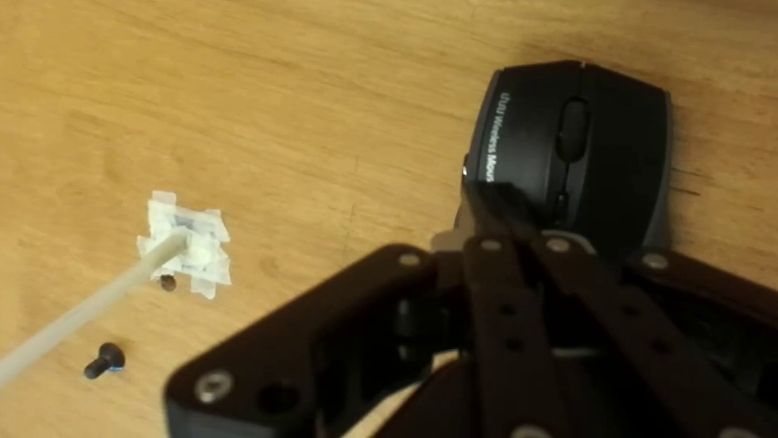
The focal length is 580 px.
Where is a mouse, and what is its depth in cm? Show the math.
Position in the image: (612, 145)
Endpoints: (478, 116), (669, 186)
Size in pixels = √((669 − 478)² + (186 − 116)²) = 203 px
Actual size ≈ 6.1 cm
Depth = focal length × actual size / size in pixels = 580 × 6.1 / 203 = 17.4 cm
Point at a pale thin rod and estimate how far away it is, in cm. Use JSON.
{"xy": [76, 319], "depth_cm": 21.0}
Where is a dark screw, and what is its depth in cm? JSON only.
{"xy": [105, 360], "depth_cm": 29.1}
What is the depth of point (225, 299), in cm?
26.7
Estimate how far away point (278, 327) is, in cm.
9.9
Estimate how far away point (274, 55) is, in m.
0.229
